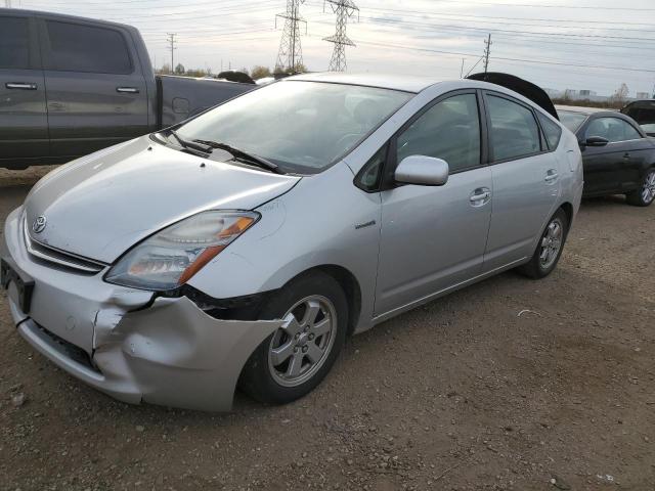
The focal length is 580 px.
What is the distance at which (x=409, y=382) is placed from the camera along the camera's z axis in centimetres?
323

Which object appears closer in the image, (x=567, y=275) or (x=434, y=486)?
(x=434, y=486)

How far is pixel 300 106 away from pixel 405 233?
41.8 inches

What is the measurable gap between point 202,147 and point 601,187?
6.94 metres

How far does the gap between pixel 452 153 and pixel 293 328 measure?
166 centimetres

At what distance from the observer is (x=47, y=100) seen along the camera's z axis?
19.7ft

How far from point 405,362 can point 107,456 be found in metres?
1.73

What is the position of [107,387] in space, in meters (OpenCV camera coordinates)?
(-0.90, 0.58, 2.38)

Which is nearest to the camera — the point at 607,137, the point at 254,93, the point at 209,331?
the point at 209,331

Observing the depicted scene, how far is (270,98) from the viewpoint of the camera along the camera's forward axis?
3.82 metres

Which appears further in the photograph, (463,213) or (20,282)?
(463,213)

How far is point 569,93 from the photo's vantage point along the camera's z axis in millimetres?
48375

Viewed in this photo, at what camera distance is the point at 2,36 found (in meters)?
5.77

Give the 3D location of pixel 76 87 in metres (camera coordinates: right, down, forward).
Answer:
(-2.68, -1.68, 6.16)

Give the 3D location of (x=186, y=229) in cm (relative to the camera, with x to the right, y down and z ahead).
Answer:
(-60, -7, 246)

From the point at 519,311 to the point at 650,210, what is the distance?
20.3ft

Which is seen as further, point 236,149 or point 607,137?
point 607,137

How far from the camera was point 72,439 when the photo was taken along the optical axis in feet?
8.19

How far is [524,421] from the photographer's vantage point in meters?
2.96

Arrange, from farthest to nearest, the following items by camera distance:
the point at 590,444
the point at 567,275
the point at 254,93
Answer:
the point at 567,275 > the point at 254,93 > the point at 590,444

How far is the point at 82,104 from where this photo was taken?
6.26 m

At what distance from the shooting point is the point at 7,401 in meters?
2.70

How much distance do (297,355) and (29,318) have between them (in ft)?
4.09
